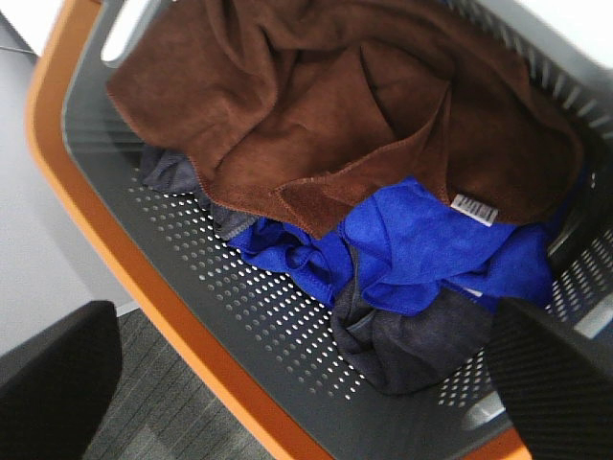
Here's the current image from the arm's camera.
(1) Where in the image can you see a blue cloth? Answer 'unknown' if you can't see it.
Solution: (420, 239)
